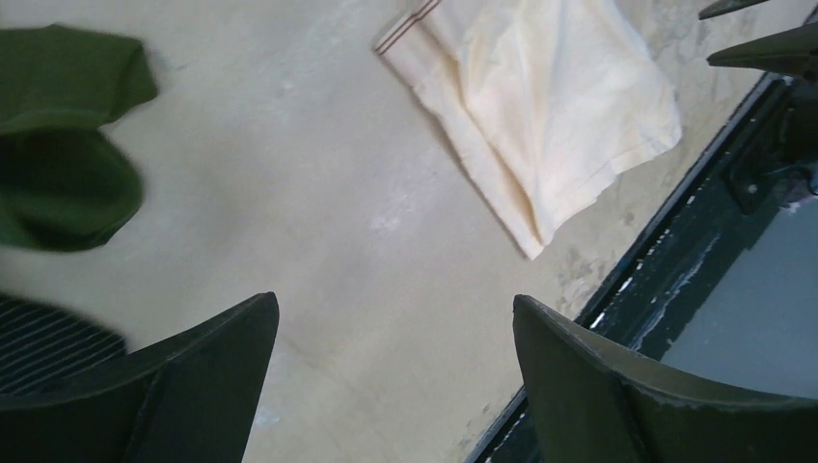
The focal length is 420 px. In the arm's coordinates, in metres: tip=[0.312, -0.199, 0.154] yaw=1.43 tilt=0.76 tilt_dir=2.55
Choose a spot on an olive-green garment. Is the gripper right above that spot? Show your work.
Olive-green garment: pixel (75, 72)
Spot straight below the gripper: (321, 235)
Error right in the image ~ -0.112 m
Error up in the image ~ 0.087 m
Image right, in the arm's axes = (cos(yaw), sin(yaw)) = (cos(1.43), sin(1.43)) = (0.140, 0.990)
Image up, in the arm's axes = (-sin(yaw), cos(yaw)) = (-0.990, 0.140)
Move = error right * image right + error up * image up = -0.112 * (0.140, 0.990) + 0.087 * (-0.990, 0.140) = (-0.102, -0.099) m
Goal = tip + move = (0.312, -0.199) + (-0.102, -0.099) = (0.210, -0.298) m
Length of the move = sqrt((-0.102)**2 + (-0.099)**2) = 0.142 m
Lined up (within 0.02 m)? 0.142 >= 0.02, so no
